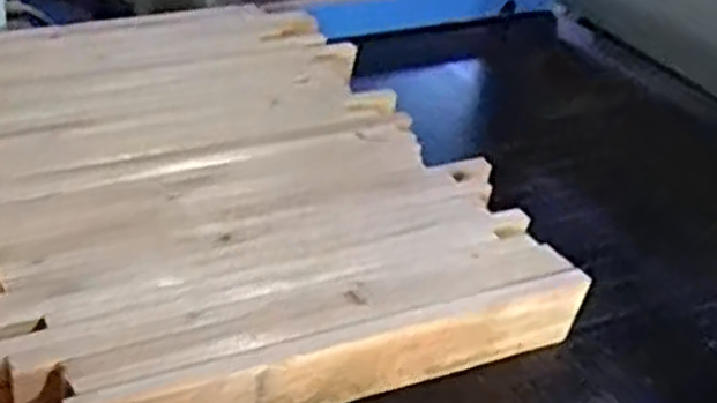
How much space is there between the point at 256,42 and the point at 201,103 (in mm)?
169

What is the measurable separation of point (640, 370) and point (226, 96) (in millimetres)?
524

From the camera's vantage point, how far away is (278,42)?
118.7cm

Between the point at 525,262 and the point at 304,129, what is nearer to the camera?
the point at 525,262

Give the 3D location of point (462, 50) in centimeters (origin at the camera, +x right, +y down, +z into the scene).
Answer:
(15.3, -23.2, 145.5)

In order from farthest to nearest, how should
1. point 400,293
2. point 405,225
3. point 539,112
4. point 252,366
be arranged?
1. point 539,112
2. point 405,225
3. point 400,293
4. point 252,366

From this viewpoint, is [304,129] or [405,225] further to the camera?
[304,129]

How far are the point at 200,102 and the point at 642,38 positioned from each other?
795 millimetres

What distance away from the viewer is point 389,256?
85.7 cm

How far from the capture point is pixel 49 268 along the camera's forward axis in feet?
2.495

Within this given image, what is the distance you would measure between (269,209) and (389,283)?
14.2 centimetres

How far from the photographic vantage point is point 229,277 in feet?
2.595

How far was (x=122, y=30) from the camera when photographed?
115.6 centimetres

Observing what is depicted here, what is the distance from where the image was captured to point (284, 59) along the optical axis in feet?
3.806

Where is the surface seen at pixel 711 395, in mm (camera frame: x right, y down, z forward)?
(308, 174, 871)

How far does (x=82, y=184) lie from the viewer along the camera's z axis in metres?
0.874

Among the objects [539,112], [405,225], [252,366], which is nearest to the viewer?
[252,366]

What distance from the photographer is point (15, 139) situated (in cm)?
92.4

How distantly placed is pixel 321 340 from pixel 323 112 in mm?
384

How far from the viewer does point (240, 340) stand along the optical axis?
0.731 m

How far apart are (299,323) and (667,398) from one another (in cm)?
34.2

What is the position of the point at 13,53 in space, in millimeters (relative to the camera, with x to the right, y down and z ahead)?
(-426, -185, 1073)

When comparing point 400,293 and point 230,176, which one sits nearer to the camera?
point 400,293
